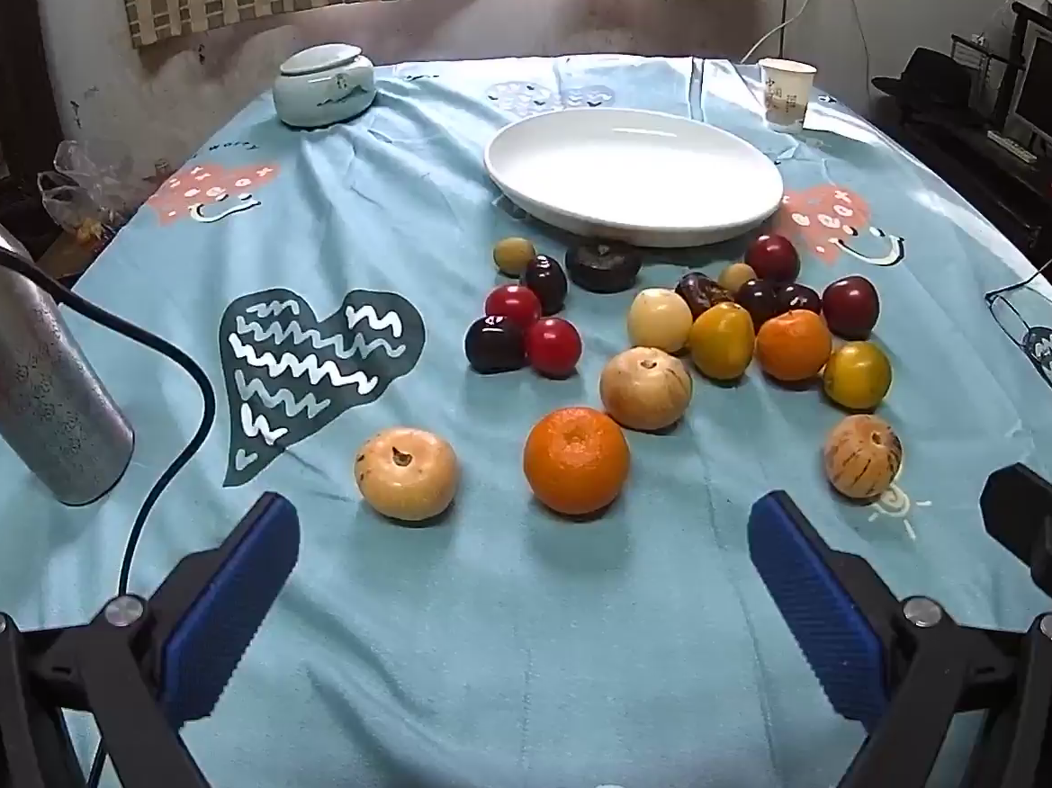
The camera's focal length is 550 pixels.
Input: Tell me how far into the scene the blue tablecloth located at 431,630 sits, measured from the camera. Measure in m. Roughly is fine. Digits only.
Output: 0.19
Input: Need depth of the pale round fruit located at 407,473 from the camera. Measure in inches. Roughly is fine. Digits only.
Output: 9
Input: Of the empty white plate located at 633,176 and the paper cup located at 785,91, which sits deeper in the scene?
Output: paper cup
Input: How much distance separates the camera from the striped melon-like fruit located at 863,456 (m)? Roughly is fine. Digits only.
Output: 0.22
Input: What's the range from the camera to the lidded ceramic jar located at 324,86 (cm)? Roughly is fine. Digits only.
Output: 59
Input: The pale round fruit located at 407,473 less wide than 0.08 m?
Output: yes
